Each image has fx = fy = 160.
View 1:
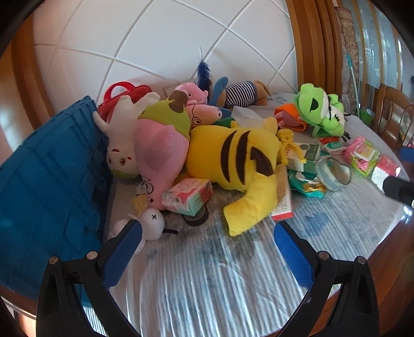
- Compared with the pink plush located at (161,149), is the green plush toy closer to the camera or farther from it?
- farther
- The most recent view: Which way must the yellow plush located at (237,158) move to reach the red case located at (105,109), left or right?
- left
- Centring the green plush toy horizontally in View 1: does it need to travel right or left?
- left
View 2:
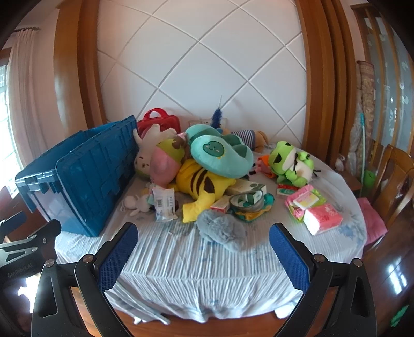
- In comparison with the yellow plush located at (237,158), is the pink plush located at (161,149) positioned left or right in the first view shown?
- left
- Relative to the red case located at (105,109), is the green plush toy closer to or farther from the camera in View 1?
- closer
